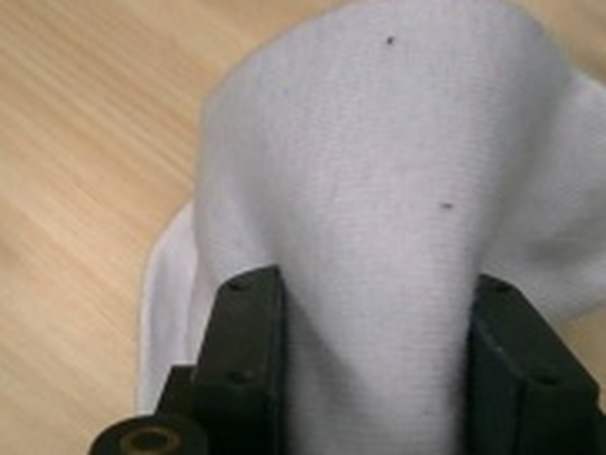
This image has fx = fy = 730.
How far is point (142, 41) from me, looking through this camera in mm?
about 178 mm
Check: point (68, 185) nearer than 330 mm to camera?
yes
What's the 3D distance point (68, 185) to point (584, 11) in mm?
about 124 mm
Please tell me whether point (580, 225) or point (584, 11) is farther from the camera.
point (584, 11)
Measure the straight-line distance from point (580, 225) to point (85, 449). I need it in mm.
about 121 mm
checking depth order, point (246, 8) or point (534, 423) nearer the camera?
point (534, 423)
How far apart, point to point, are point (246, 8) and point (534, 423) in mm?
about 129 mm
